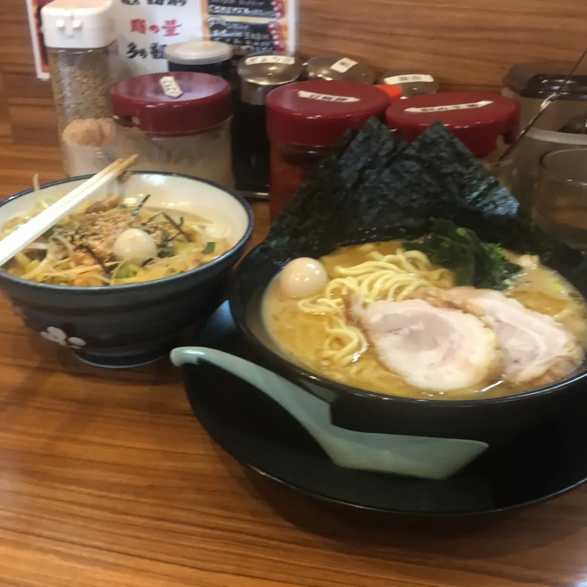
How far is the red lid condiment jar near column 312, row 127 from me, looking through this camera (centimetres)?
The camera is 63 centimetres from the red lid condiment jar near column 312, row 127.
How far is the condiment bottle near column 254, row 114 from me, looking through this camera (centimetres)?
The camera is 74 centimetres from the condiment bottle near column 254, row 114.
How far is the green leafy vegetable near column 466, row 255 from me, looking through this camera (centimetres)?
The camera is 57 centimetres from the green leafy vegetable near column 466, row 255.
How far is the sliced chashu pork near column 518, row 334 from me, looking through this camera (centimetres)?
The camera is 52 centimetres from the sliced chashu pork near column 518, row 334.
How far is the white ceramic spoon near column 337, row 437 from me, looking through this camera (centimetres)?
The camera is 46 centimetres from the white ceramic spoon near column 337, row 437.
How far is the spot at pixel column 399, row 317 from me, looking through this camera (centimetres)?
The camera is 54 centimetres from the spot at pixel column 399, row 317.
